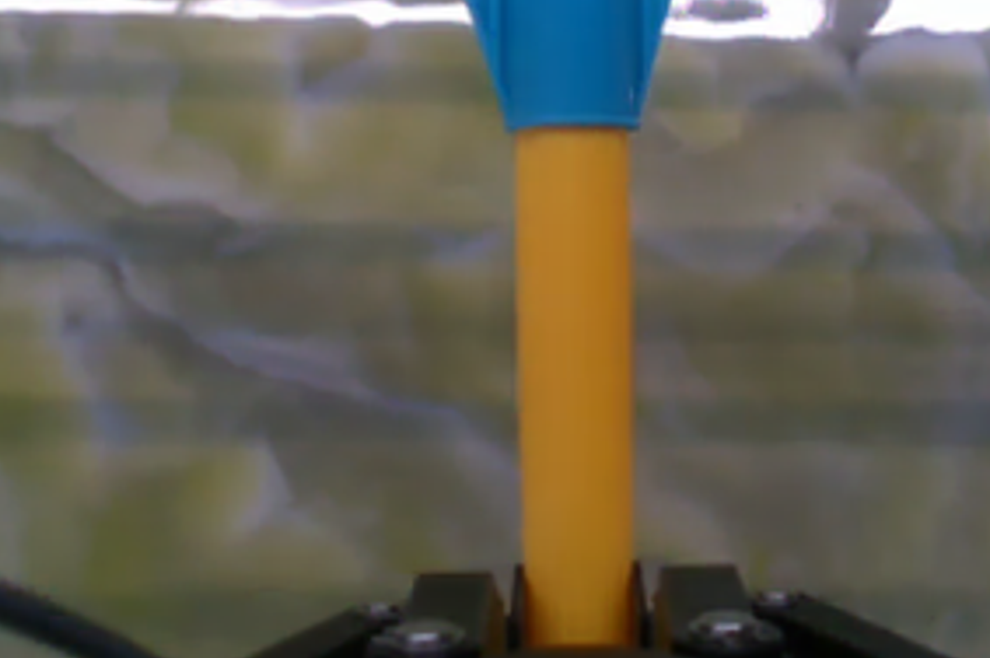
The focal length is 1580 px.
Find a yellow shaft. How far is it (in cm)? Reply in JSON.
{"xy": [575, 173], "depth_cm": 15.9}
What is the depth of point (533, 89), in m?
0.160
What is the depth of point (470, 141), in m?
0.362
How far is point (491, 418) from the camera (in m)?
0.337
